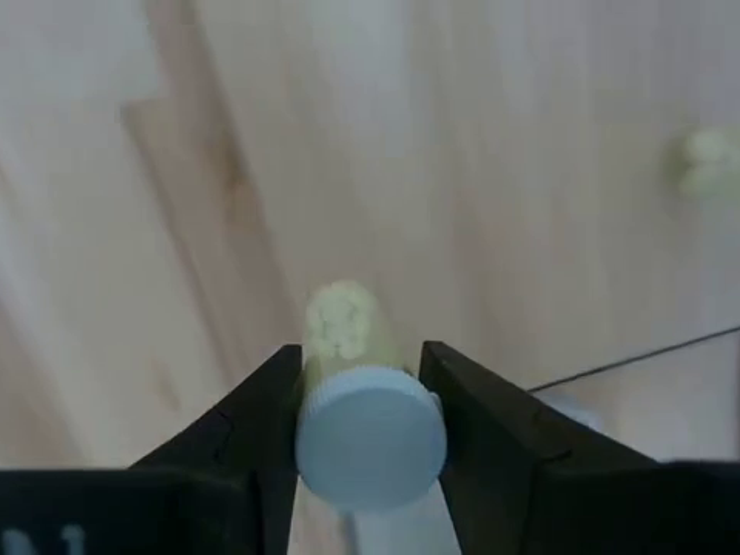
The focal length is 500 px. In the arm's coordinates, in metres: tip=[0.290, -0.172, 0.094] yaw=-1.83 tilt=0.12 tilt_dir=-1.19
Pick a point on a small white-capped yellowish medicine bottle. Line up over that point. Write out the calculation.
Small white-capped yellowish medicine bottle: at (372, 429)
Going straight down, the gripper lands at: (360, 365)
Error right in the image ≈ -0.003 m
Error up in the image ≈ 0.002 m
Image right, in the arm's axes = (cos(yaw), sin(yaw)) = (cos(-1.83), sin(-1.83)) = (-0.256, -0.967)
Image up, in the arm's axes = (-sin(yaw), cos(yaw)) = (0.967, -0.256)
Move = error right × image right + error up × image up = -0.003 × (-0.256, -0.967) + 0.002 × (0.967, -0.256) = (0.003, 0.002) m
Target = tip + move = (0.290, -0.172) + (0.003, 0.002) = (0.293, -0.170) m
Distance to move = √(0.003² + 0.002²) = 0.004 m
Lined up to begin with (within 0.02 m)? 0.004 < 0.02, so yes
